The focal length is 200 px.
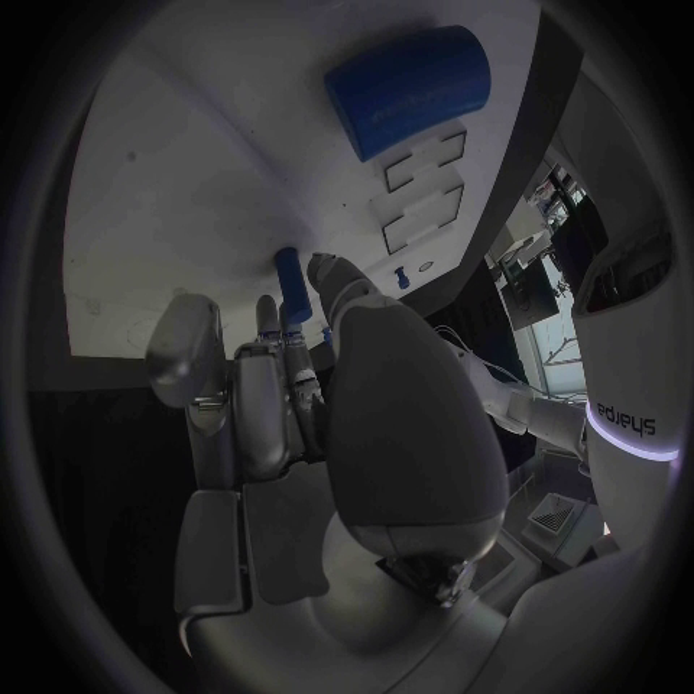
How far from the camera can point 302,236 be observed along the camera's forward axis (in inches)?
4.46

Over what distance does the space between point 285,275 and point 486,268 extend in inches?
66.36

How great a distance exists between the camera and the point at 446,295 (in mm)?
511

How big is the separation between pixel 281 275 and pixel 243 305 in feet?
0.197

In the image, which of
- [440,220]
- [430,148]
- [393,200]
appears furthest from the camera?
[440,220]

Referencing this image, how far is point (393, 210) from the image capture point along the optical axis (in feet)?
0.381

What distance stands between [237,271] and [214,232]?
3.3 cm

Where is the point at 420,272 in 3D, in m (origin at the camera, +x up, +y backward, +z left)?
(0.087, -0.263, -0.112)

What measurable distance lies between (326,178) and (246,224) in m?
0.049

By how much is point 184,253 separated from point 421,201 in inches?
5.81

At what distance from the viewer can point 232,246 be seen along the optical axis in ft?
0.303

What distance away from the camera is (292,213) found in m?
0.095

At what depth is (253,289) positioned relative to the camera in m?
0.138

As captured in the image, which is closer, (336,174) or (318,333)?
(336,174)

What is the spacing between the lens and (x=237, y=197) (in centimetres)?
7.1

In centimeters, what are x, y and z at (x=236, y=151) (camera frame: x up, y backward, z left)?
(6.0, -5.4, 4.1)

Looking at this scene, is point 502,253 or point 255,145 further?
point 502,253

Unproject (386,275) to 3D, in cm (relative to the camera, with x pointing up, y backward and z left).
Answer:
(7.0, -22.9, -5.4)

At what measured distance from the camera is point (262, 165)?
0.068 metres

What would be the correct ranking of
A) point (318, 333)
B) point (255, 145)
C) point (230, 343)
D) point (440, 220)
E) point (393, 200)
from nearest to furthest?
point (255, 145)
point (393, 200)
point (440, 220)
point (230, 343)
point (318, 333)

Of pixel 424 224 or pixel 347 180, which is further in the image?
pixel 424 224

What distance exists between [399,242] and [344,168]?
0.070 m

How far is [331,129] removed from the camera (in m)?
0.071
